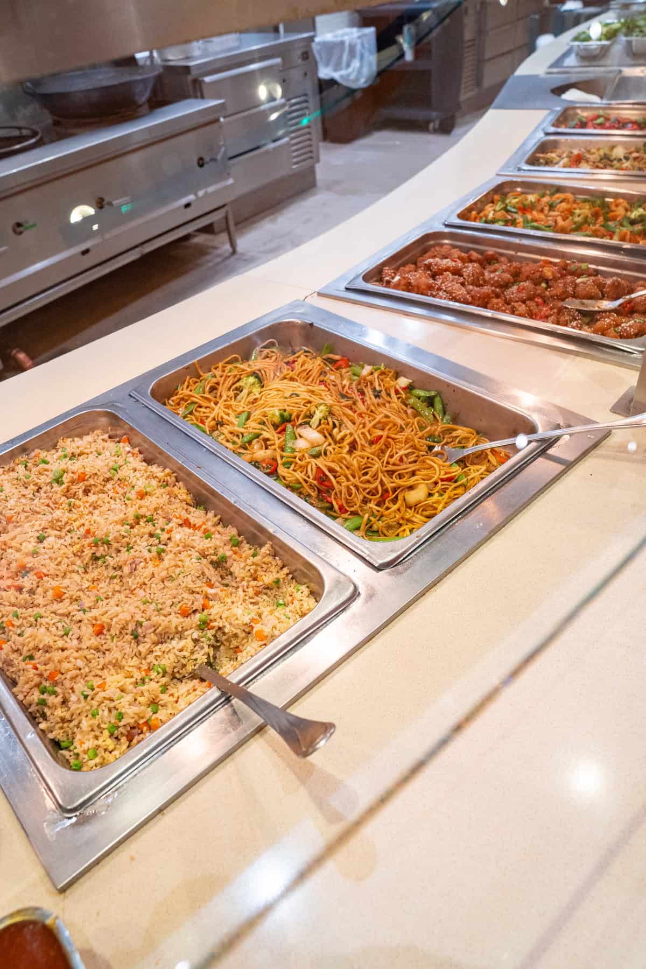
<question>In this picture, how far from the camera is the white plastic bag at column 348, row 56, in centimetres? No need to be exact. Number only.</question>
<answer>416</answer>
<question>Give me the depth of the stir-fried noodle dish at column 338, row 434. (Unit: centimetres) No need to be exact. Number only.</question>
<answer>114</answer>
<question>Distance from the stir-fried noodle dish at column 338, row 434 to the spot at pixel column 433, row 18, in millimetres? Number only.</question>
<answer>3743</answer>
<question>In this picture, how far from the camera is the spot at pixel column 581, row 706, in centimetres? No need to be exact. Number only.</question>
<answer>76</answer>
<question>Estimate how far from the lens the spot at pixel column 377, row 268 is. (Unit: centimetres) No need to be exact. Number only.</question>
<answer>144</answer>
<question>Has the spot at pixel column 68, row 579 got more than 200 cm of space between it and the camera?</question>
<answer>No</answer>
